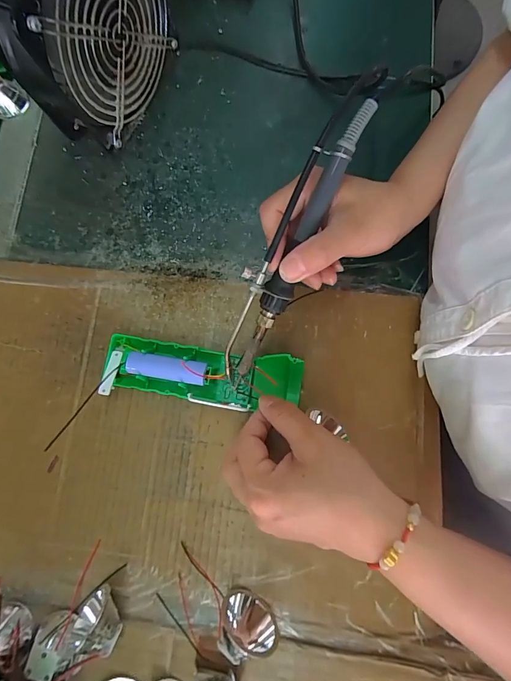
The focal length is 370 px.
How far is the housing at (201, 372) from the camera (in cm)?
29.4
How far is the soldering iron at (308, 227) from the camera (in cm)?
24.9
